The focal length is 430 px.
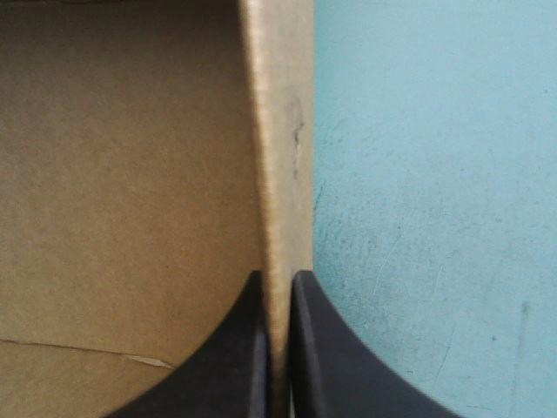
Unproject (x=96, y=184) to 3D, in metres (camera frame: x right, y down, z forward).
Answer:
(-0.081, -0.002, 0.194)

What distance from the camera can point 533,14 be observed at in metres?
0.459

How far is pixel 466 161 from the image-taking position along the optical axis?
411mm

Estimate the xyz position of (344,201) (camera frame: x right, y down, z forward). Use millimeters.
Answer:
(64, 12, 410)

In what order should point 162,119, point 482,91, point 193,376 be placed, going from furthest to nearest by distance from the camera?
point 482,91
point 162,119
point 193,376

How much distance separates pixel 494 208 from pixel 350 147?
14.2cm

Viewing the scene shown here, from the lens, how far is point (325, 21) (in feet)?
1.580

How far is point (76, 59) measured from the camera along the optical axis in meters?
0.183

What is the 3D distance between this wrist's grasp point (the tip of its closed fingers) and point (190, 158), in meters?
0.086

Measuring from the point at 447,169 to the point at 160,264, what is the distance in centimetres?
30.7

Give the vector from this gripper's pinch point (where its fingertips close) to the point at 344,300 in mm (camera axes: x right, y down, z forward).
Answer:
(58, 66, 257)

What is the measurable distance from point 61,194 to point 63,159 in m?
0.016

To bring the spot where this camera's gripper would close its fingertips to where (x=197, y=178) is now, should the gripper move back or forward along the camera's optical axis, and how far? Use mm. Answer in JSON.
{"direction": "forward", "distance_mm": 64}

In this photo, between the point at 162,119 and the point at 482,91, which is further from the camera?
the point at 482,91

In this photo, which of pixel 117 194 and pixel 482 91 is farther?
pixel 482 91

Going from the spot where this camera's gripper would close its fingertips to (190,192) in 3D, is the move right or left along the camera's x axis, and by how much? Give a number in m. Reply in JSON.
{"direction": "left", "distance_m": 0.039}

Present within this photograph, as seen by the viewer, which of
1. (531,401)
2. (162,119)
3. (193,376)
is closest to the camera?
(193,376)

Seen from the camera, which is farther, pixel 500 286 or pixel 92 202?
pixel 500 286

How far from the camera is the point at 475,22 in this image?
46.3cm

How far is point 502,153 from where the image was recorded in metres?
0.410

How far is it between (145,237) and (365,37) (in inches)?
14.49

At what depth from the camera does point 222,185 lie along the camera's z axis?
18.5 cm

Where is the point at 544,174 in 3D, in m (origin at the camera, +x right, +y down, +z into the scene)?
(0.246, -0.013, 0.399)

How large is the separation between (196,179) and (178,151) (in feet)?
0.047

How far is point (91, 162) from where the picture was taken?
19.2 centimetres

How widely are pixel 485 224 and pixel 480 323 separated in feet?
0.285

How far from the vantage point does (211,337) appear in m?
0.084
